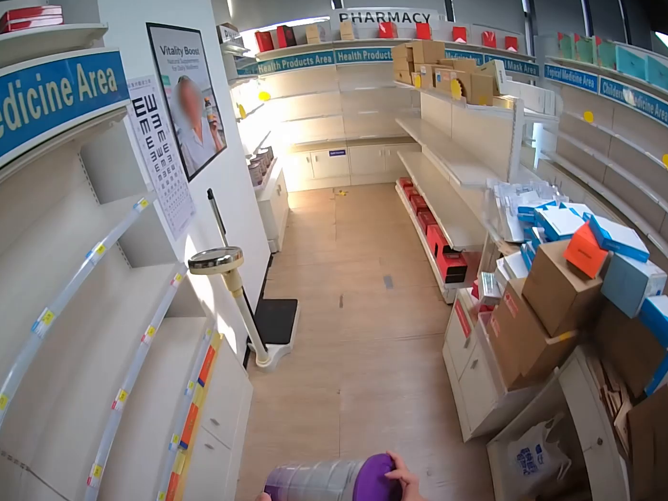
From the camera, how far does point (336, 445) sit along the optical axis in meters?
1.213

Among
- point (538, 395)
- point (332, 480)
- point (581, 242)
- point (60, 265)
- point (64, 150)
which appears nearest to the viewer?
point (332, 480)

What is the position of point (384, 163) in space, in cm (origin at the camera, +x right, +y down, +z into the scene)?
(69.0, -117.6, 381.5)

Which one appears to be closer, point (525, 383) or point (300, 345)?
point (525, 383)

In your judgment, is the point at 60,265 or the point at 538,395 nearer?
the point at 60,265

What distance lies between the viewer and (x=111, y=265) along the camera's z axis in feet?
3.074

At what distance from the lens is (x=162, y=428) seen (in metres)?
0.702

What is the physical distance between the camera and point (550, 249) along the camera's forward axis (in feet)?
2.159

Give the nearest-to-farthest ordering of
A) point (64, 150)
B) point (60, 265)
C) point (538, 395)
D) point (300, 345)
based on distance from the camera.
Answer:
point (60, 265) < point (64, 150) < point (538, 395) < point (300, 345)

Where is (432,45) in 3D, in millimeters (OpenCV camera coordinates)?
(788, -1579, 1761)

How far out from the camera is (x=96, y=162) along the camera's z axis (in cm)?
75.4

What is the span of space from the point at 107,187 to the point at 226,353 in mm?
872

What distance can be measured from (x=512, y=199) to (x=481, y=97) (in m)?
0.543

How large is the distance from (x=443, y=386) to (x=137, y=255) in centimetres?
181.0

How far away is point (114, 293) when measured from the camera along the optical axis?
2.688ft

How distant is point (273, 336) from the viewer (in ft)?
5.625

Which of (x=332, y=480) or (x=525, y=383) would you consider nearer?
(x=332, y=480)

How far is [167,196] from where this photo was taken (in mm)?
1026

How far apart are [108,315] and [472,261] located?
2224 millimetres

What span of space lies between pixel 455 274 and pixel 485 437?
43.25 inches

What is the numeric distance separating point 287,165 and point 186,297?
2590 mm

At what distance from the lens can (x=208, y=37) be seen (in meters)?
1.382

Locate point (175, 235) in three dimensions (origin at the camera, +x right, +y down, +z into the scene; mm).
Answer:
(-638, -67, 1074)
